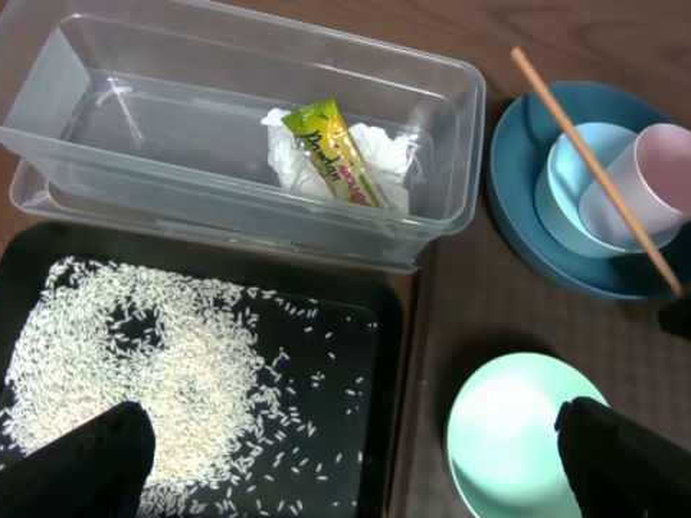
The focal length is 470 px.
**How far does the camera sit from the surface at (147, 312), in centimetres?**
Approximately 34.2 centimetres

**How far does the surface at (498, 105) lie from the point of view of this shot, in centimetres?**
Approximately 45.2 centimetres

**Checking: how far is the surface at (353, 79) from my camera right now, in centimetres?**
Approximately 35.8 centimetres

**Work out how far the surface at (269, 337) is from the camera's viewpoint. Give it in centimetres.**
Approximately 34.6 centimetres

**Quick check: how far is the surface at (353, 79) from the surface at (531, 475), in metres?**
Approximately 0.319 metres

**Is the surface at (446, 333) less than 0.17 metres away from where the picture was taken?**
No

